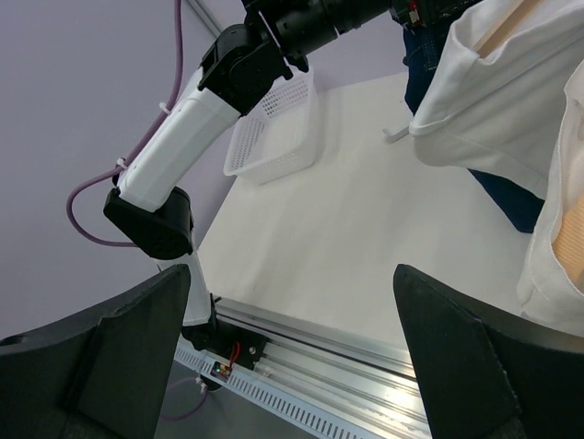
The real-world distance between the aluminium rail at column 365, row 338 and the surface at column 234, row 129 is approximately 799 mm.
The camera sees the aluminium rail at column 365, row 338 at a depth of 611 mm.
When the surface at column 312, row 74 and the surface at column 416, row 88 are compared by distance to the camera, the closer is the surface at column 416, row 88.
